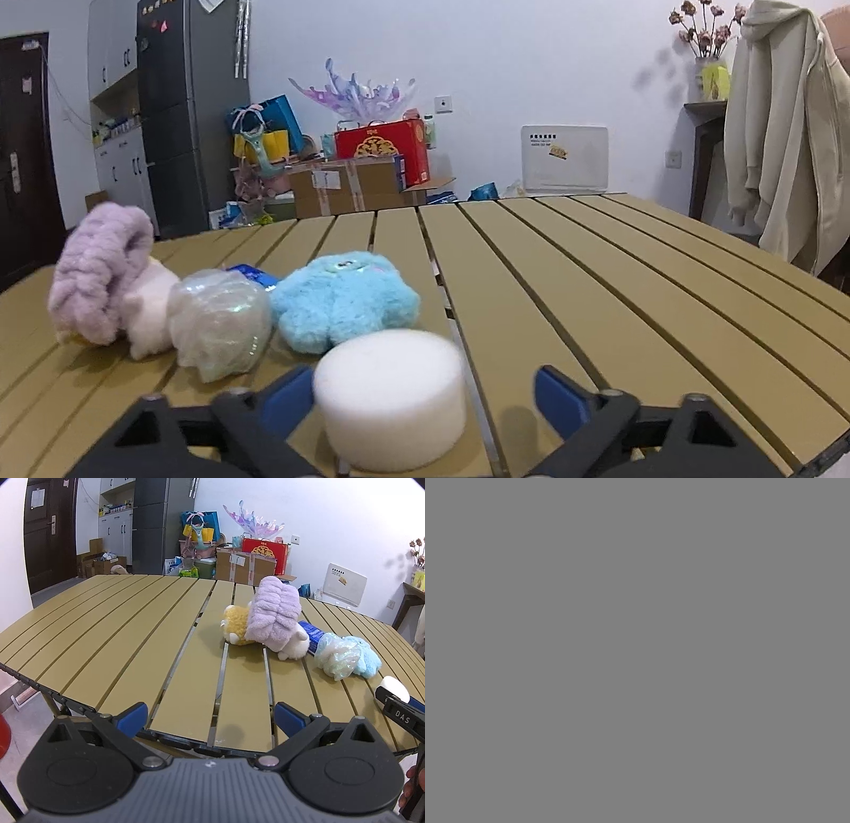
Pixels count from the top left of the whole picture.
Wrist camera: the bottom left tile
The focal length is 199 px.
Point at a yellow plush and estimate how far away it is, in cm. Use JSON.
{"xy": [236, 626], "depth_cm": 25.8}
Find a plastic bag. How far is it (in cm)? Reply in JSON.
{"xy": [335, 657], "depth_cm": 22.0}
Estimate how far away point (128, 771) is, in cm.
5.1
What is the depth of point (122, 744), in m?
0.067
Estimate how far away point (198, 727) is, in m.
0.170
